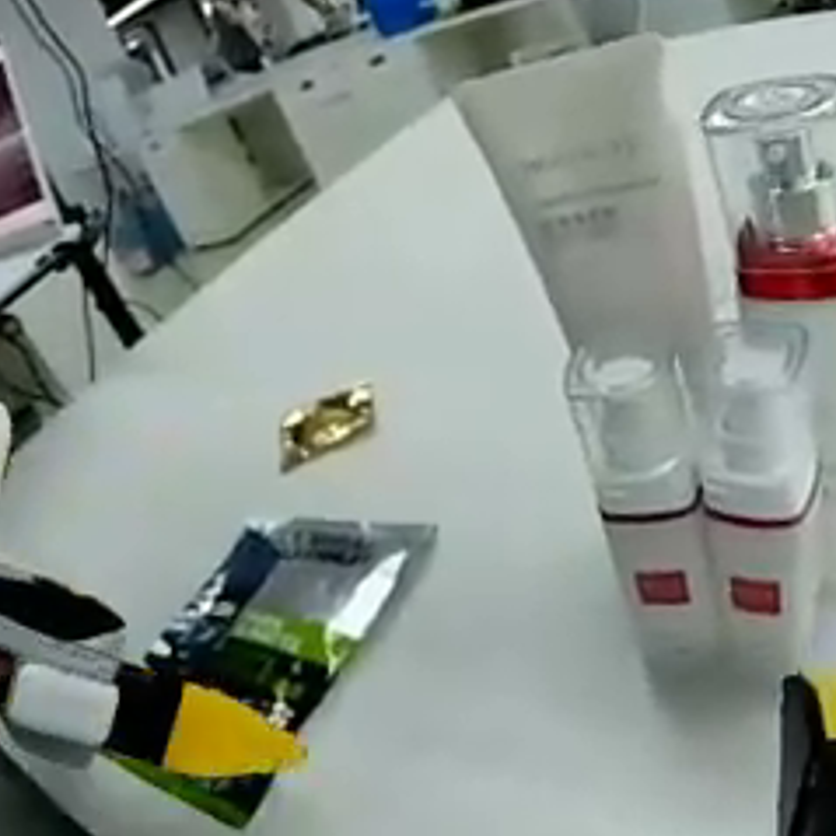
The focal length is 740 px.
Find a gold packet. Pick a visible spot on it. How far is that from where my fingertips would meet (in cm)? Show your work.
Where the fingertips would meet: at (429, 671), depth ~ 12.8 cm
Gold packet: at (344, 418), depth ~ 45.9 cm
Forward = object depth - fingertip depth = 45.9 - 12.8 = 33.1 cm
Right of the fingertips ~ -2.5 cm
Down from the fingertips ~ -2.5 cm
Total distance = sqrt(forward**2 + right**2 + down**2) = sqrt(33.1**2 + (-2.5)**2 + (-2.5)**2) = 33.3 cm
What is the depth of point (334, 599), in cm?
32.5
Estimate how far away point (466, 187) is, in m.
0.76
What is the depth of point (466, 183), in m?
0.77
